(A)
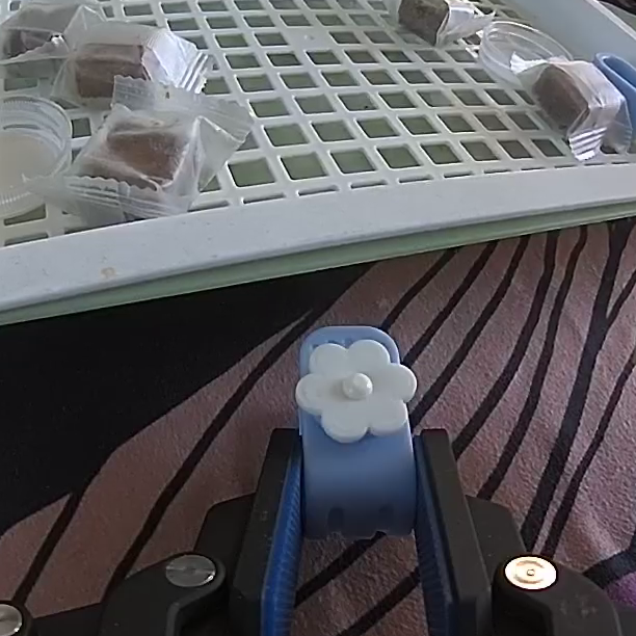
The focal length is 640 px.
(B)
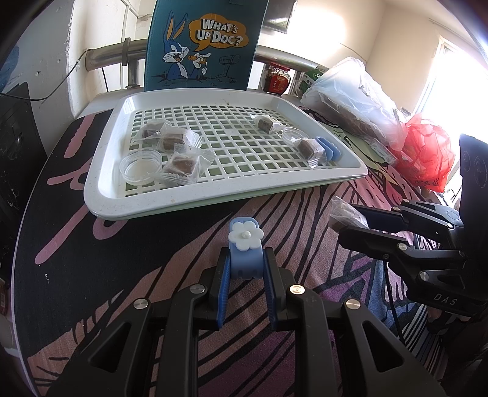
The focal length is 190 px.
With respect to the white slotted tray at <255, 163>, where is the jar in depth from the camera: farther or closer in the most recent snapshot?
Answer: farther
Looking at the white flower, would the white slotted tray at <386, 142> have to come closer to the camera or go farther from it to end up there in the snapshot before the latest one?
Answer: closer
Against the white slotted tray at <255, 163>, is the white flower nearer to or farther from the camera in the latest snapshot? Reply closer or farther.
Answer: closer
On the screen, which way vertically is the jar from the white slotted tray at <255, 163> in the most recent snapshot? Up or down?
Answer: up
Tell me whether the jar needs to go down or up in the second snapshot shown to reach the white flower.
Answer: down
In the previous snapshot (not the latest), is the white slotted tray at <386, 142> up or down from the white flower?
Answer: up
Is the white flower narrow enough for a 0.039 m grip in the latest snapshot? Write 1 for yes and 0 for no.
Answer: 1
